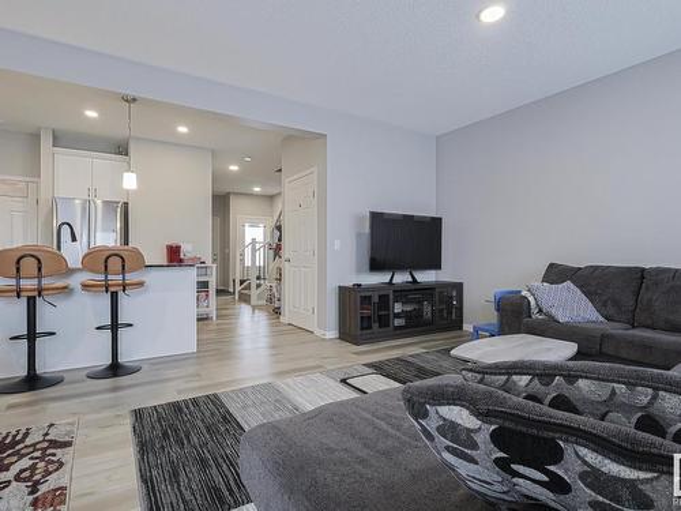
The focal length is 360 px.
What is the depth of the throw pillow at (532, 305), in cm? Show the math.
Edge pixels: (522, 290), (539, 317)
Actual span ≈ 30.0 cm
Apparent span = √((539 - 522)² + (317 - 290)²) = 32 px
Depth = focal length · actual span / apparent span = 360 · 30.0 / 32 = 337.5 cm
